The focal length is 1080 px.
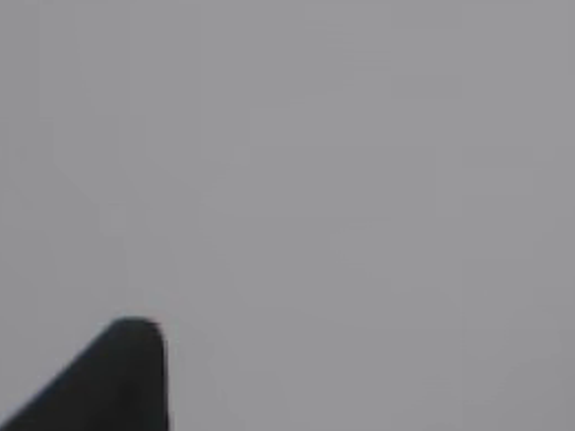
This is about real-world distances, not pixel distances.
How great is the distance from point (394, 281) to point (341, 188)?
4.5 cm

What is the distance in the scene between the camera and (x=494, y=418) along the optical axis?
0.459m

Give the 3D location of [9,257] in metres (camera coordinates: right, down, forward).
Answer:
(-0.101, 0.014, 0.420)

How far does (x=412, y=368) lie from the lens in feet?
1.467

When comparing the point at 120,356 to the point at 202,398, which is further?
the point at 202,398

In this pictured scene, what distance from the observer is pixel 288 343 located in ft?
1.443

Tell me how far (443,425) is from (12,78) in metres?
0.220

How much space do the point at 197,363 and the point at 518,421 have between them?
13.5 centimetres

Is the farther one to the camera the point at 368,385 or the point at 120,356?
the point at 368,385

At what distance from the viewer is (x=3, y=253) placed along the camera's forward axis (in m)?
0.419

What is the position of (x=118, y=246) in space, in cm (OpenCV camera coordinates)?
(-6.3, 1.1, 41.9)

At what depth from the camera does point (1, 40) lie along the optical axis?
0.386 metres

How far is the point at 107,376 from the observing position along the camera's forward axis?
10.4cm

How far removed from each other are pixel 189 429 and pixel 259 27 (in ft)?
0.549

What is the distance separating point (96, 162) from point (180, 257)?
0.049 m

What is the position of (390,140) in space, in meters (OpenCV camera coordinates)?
(0.038, -0.028, 0.405)

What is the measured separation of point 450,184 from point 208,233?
0.305 ft

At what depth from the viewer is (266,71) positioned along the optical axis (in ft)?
1.288

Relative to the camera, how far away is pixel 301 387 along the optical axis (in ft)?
1.472

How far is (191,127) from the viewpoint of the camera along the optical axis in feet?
1.315
